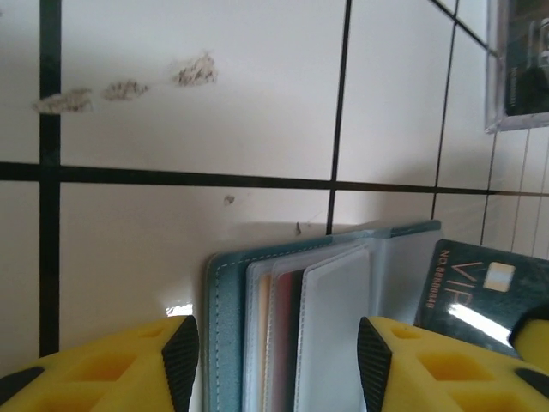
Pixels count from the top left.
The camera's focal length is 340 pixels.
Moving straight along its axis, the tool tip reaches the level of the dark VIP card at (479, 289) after 1.8 inches.
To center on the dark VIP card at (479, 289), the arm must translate right.
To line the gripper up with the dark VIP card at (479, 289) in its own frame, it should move 3.4 inches right and 0.9 inches down.
